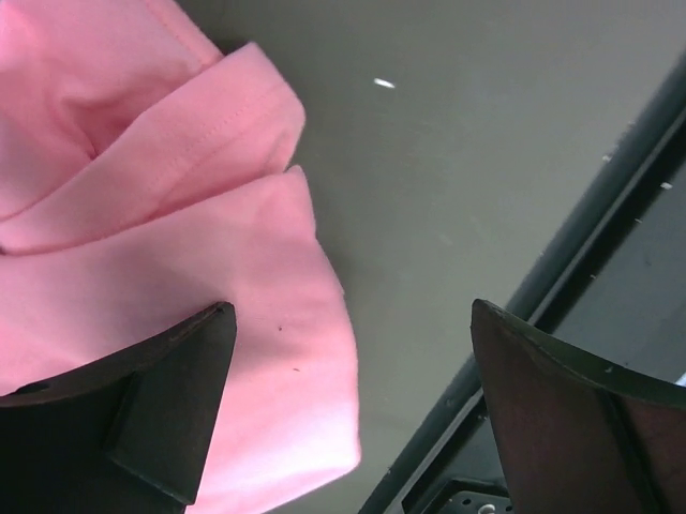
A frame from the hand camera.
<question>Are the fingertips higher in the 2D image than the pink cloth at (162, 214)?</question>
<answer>no</answer>
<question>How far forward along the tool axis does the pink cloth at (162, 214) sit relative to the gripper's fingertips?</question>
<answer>2.0 cm</answer>
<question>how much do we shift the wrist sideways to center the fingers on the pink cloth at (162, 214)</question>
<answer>6.4 cm left</answer>
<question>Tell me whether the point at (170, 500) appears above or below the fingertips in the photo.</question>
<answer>below</answer>
